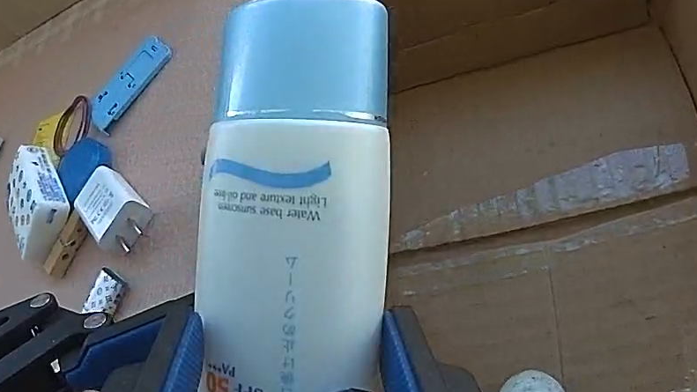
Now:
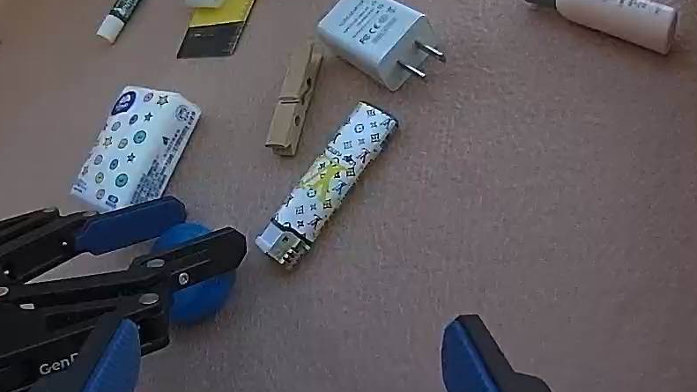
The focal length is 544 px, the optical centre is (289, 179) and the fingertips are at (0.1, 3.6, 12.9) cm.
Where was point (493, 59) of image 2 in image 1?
[188, 224]
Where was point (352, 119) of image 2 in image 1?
[96, 283]
